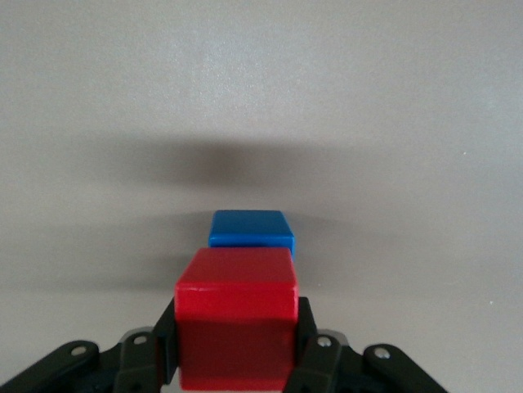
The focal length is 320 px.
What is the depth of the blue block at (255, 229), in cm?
19.7
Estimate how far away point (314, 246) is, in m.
0.23
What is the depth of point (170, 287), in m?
0.23
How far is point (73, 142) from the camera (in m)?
0.20
